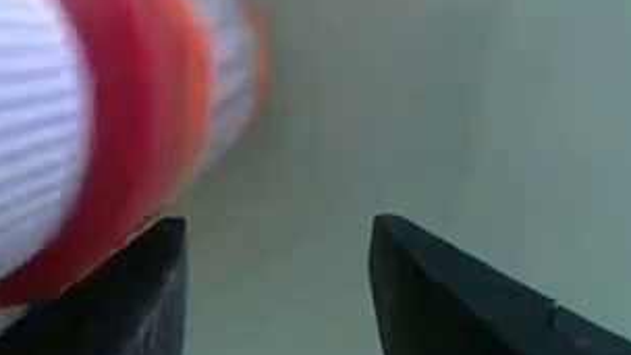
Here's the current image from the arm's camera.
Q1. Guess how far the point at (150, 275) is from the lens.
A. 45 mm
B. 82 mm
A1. B. 82 mm

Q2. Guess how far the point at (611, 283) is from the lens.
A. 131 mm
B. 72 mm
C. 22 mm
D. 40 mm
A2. A. 131 mm

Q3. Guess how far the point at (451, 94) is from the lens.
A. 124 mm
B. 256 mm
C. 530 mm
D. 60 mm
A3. A. 124 mm

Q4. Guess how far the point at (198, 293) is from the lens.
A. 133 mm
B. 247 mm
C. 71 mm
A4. A. 133 mm

